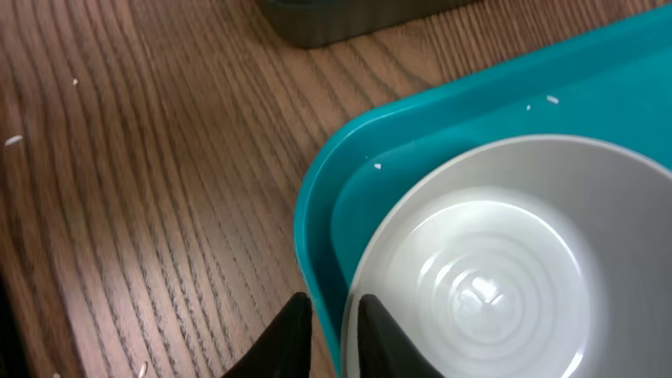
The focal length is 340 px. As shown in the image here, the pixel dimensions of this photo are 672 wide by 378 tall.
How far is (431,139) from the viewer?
0.14 metres

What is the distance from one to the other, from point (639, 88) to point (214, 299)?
0.21 meters

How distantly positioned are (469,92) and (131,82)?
14.2 centimetres

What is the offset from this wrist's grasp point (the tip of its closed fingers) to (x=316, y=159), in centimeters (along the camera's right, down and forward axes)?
(-0.6, -4.5, 3.0)

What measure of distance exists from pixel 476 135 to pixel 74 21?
18.0 cm

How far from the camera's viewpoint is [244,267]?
0.460 ft

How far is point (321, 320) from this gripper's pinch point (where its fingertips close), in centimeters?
3.2

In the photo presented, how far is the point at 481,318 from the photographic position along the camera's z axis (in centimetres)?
13.1

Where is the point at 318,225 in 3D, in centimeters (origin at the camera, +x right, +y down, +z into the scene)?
(-0.6, 1.4, 13.1)

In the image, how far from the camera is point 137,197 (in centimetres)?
14.1

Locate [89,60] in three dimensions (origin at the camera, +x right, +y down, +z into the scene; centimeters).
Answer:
(-10.4, -5.4, 14.4)

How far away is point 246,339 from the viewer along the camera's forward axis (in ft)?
0.45

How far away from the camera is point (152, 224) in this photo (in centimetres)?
14.0

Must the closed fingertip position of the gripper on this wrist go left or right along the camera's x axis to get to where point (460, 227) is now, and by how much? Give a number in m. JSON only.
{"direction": "right", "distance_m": 0.049}

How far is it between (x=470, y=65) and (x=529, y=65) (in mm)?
23

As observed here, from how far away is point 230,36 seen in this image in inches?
5.76

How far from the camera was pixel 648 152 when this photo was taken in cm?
14.8

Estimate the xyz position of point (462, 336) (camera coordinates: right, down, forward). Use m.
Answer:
(0.050, 0.058, 0.131)

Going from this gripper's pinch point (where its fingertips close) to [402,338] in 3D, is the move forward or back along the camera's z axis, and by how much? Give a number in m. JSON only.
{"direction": "back", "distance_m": 0.027}

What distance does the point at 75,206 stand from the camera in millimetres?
140

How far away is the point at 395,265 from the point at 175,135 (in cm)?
10.4

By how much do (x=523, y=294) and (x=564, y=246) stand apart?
0.079ft
